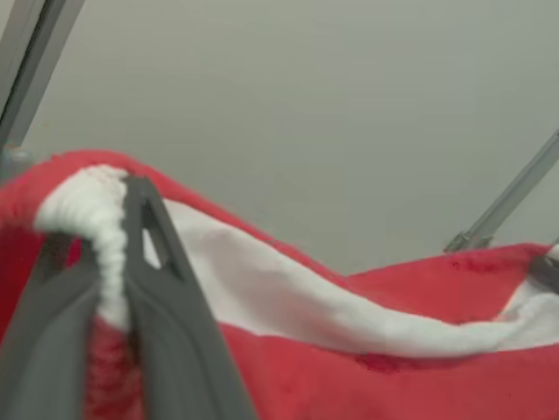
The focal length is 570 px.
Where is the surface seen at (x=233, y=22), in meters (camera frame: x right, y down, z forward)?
(-0.049, -0.206, 0.627)

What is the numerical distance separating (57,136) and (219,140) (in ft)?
0.719

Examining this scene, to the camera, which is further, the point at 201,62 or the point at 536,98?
the point at 536,98

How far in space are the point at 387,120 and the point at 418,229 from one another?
0.352 metres

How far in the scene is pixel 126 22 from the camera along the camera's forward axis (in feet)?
1.797

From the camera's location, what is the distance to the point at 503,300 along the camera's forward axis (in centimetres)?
29.2

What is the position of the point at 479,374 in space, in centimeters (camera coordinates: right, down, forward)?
(7.3, 6.2, 25.0)

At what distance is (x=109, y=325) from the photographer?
75 millimetres

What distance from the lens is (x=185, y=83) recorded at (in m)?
0.643

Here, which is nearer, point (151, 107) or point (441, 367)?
point (441, 367)

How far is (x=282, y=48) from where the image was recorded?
2.272ft

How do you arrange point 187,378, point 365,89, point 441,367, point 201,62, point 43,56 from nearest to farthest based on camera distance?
1. point 187,378
2. point 441,367
3. point 43,56
4. point 201,62
5. point 365,89

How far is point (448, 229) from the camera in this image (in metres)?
1.269

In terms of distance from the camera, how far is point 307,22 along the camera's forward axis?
689 millimetres

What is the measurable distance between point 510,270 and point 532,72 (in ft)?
2.737

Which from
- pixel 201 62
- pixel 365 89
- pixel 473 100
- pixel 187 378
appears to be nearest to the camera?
pixel 187 378

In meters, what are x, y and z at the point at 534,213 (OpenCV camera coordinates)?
(0.500, 0.002, 1.332)

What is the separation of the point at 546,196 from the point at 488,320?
112.7cm

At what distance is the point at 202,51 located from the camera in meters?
0.628

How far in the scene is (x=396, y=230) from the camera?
115.4cm

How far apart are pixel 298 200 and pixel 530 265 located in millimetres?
615

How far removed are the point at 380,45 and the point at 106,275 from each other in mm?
762
